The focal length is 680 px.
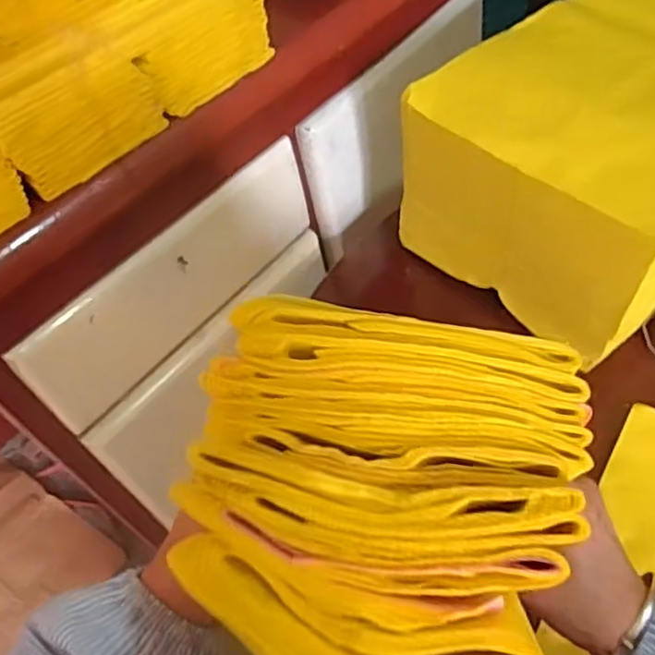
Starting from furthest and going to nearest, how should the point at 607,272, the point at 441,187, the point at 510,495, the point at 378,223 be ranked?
the point at 378,223
the point at 441,187
the point at 607,272
the point at 510,495

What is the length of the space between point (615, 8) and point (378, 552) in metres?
0.634

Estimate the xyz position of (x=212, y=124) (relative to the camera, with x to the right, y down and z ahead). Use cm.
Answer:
(-9.8, -17.7, 60.1)

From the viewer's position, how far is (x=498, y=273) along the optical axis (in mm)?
643

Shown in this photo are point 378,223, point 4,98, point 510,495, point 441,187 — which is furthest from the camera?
point 378,223

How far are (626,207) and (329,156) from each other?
355 millimetres

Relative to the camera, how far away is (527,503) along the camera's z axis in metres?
0.190

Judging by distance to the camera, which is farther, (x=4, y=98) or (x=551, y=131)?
(x=551, y=131)

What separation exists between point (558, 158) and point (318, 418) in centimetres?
40.3

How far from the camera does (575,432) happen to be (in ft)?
0.662

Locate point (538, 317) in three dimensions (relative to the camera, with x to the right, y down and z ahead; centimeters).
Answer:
(20.0, -1.0, 62.1)

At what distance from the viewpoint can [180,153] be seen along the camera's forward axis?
58.9 cm

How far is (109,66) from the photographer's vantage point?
507 millimetres

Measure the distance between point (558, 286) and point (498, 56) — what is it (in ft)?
0.718

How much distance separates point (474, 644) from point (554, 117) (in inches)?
18.58

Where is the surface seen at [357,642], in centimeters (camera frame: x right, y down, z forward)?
(0.9, 8.9, 19.1)

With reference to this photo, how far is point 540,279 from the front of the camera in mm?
590

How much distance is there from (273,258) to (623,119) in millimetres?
393

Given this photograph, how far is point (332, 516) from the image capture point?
0.197 m

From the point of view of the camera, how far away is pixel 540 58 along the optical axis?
59.4cm

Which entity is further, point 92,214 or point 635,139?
point 92,214

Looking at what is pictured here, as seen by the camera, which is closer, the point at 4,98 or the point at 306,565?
the point at 306,565

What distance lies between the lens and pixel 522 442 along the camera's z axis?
0.657 feet
